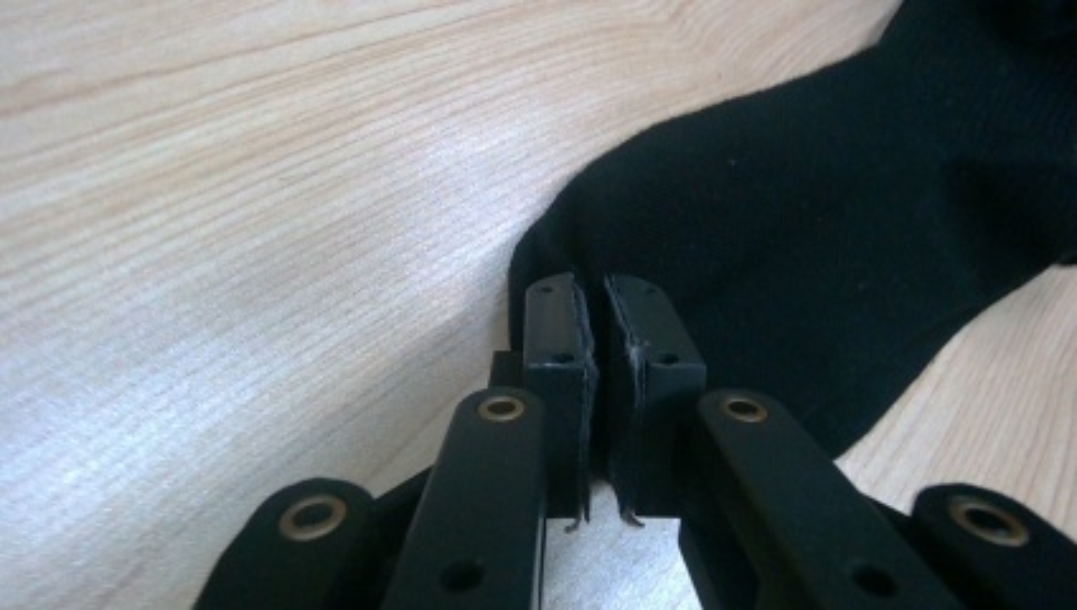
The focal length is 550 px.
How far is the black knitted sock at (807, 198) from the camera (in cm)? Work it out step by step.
Real size ≈ 9.2 cm
Opposite edges: (755, 94), (902, 387)
Size in pixels = √((902 − 755)² + (387 − 94)²) = 328 px
Distance from the camera = focal length × real size ÷ size in pixels = 550 × 9.2 ÷ 328 = 15.4 cm
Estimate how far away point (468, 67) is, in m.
0.144
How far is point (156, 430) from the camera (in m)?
0.093
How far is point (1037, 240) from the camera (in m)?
0.164
